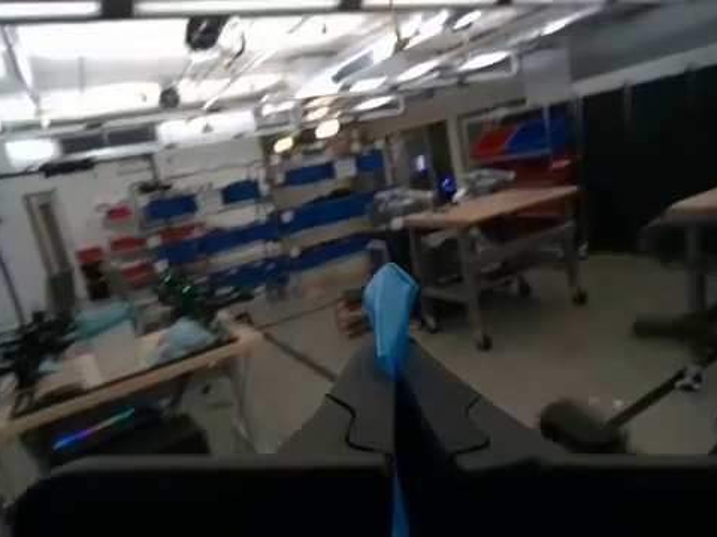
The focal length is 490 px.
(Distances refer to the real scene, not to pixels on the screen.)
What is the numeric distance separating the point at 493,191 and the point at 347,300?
1.780 meters

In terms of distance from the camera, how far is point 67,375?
2247mm

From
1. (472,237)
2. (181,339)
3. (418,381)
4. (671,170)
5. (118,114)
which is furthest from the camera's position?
(118,114)

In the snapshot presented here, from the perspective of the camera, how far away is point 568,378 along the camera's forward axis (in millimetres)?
2965

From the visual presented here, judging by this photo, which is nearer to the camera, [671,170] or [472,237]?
[472,237]

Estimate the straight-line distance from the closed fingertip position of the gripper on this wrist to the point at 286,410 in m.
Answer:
3.387

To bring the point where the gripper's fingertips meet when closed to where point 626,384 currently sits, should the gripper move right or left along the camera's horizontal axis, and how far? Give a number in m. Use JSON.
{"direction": "right", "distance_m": 1.541}

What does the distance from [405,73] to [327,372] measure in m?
3.872

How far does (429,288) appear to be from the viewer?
4.060 metres

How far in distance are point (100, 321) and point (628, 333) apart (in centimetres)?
331.9

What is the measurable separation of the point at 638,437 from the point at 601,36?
434.8 cm

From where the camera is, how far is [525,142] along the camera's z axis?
17.054 feet

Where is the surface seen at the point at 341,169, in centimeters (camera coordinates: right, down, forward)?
(-20.4, -115.7, 565.0)

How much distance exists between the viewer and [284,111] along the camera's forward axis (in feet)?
18.920

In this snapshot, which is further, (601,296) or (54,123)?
(54,123)

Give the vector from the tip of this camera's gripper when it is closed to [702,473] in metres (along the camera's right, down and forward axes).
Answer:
(0.017, -0.005, -0.074)

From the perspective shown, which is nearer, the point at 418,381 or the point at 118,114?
the point at 418,381

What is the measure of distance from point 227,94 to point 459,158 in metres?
2.764

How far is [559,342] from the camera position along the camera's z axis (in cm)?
345.8

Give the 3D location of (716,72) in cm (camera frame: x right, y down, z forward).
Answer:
(304.1, -167.1, 411.6)

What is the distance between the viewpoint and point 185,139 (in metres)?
5.314

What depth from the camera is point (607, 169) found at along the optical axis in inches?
191.07

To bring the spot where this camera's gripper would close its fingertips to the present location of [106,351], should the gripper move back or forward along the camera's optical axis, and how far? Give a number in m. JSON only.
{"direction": "forward", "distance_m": 2.162}

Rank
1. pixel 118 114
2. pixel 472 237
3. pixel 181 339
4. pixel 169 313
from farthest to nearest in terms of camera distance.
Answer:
pixel 118 114
pixel 472 237
pixel 169 313
pixel 181 339

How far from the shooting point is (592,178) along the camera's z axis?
16.416 ft

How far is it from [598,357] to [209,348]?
2.426 meters

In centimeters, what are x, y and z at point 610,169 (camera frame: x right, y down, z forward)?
(250.2, -98.8, 481.9)
